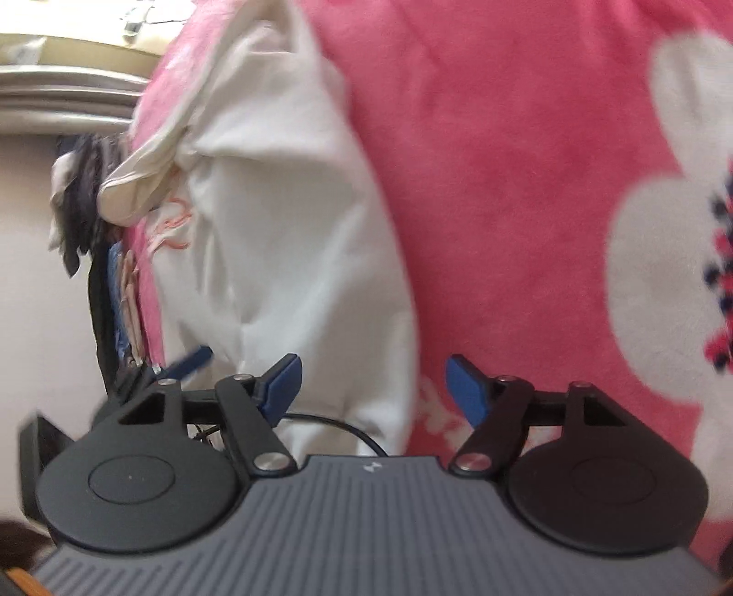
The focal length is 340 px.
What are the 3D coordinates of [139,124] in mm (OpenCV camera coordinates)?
(-585, -413, 635)

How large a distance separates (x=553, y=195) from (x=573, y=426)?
0.128 metres

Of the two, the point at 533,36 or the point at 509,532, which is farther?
the point at 533,36

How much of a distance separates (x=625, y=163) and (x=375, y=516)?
183 millimetres

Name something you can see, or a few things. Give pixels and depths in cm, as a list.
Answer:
- bedspread (504, 160): 16.5 cm

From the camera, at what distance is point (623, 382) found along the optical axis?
13.5cm

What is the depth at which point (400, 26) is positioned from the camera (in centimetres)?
19.2

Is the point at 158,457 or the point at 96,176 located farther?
the point at 96,176

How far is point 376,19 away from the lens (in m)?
0.203

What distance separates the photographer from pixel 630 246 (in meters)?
0.133

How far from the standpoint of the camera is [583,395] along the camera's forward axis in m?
0.078

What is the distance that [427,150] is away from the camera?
0.624 ft

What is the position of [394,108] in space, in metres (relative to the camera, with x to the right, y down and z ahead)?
(0.013, -0.118, 0.201)

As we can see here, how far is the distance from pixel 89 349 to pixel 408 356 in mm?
1558

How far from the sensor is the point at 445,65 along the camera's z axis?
17.7cm

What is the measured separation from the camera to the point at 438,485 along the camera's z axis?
5.4cm

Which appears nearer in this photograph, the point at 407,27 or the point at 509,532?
the point at 509,532

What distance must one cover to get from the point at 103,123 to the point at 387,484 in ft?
6.249
